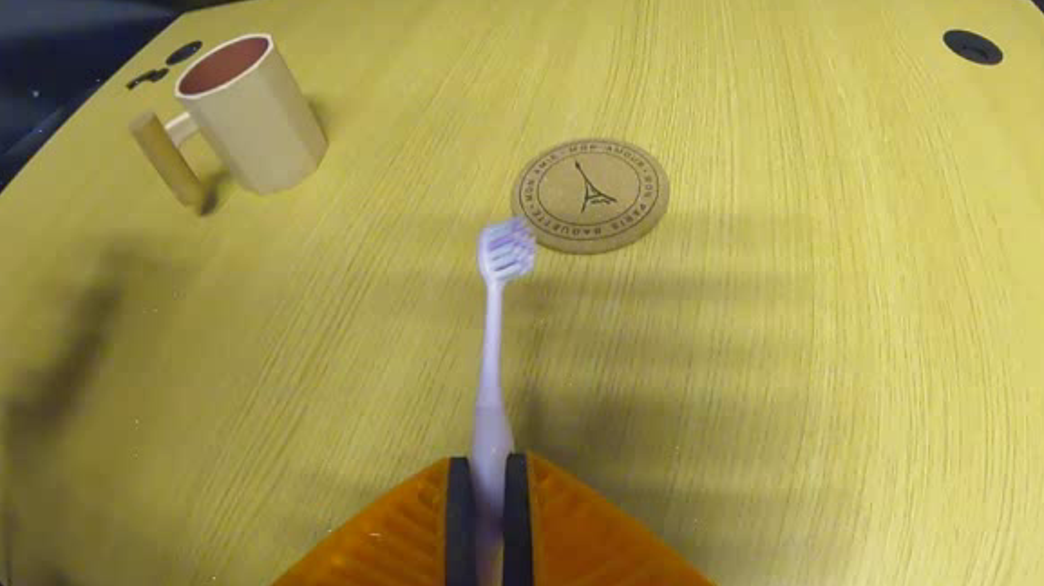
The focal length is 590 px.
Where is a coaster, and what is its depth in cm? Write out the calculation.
Position in the image: (590, 194)
Opposite edges: (516, 197), (666, 197)
Apparent size = 666 − 516 = 150 px
True size ≈ 9.0 cm
Depth = focal length × true size / apparent size = 590 × 9.0 / 150 = 35.4 cm
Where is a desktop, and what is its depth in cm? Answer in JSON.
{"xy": [842, 362], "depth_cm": 22.9}
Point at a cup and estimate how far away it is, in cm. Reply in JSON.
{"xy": [248, 114], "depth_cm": 36.1}
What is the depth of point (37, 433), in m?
0.30
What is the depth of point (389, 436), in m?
0.26
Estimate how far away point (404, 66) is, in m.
0.49
